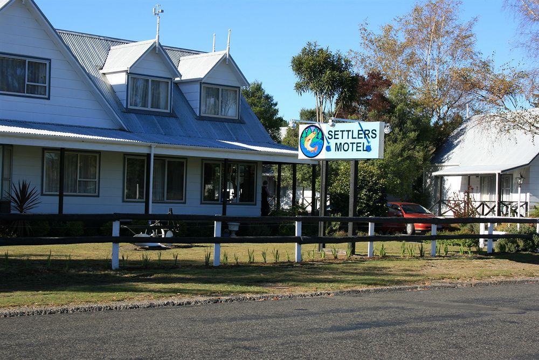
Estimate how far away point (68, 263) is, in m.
13.703
